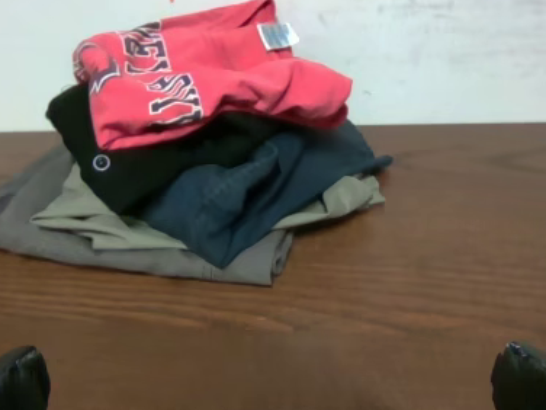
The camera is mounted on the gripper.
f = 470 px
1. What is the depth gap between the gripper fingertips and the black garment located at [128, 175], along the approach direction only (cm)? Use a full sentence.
The approach depth from the fingertips to the black garment located at [128, 175] is about 25.7 cm.
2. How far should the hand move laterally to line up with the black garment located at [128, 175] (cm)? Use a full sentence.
To line the gripper up with the black garment located at [128, 175], it needs to move 10.8 cm left.
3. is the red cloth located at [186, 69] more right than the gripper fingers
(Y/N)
N
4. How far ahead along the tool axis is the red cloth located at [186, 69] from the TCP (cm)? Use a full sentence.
Along the gripper's pointing direction, the red cloth located at [186, 69] lies ahead of the fingertips by 34.5 cm.
